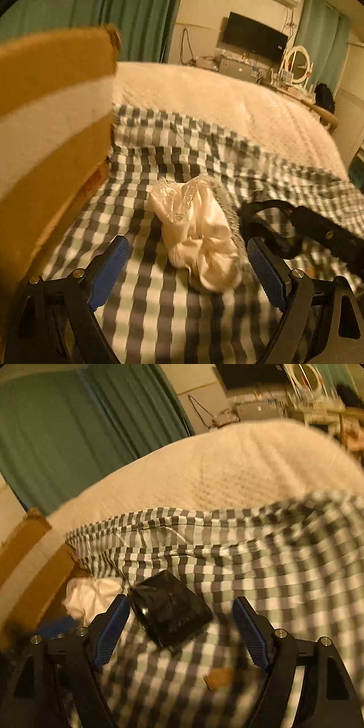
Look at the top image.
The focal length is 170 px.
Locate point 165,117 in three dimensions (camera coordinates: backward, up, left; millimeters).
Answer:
(-213, 84, 22)

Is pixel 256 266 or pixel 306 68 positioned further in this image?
pixel 306 68

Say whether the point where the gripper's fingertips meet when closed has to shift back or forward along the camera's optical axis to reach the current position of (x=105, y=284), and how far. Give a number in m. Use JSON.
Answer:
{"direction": "back", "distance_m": 0.058}

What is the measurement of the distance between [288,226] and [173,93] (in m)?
0.26

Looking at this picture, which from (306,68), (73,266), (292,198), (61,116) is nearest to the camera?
(61,116)

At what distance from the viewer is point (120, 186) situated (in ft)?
0.55

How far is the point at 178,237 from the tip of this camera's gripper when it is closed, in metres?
0.02

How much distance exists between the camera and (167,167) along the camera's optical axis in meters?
0.19

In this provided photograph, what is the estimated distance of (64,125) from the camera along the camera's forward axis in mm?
80

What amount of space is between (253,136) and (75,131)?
229 mm

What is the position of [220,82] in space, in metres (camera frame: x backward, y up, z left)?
(-0.322, 0.217, -0.081)

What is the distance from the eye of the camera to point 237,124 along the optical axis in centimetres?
24.0

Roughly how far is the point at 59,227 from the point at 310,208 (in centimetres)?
28.0

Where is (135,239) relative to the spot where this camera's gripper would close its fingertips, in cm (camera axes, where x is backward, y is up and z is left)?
(-0.2, -0.4, 4.2)

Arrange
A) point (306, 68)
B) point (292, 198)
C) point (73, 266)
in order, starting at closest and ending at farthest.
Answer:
point (73, 266), point (292, 198), point (306, 68)

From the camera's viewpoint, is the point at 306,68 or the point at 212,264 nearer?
the point at 212,264

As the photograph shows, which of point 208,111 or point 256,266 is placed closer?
point 256,266

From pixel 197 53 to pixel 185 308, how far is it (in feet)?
7.23

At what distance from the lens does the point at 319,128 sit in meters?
0.26

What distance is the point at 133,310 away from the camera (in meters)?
0.09

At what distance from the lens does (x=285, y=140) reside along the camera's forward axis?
244mm

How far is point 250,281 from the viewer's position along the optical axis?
4.70 inches

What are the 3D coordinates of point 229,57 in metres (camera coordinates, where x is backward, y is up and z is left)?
(-1.376, 1.271, -0.465)

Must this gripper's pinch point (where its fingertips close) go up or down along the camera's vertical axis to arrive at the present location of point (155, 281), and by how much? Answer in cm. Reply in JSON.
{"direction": "down", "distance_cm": 3.0}

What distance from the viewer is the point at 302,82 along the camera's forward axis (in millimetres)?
1543

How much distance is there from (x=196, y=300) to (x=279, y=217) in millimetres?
134

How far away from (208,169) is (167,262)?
0.343 ft
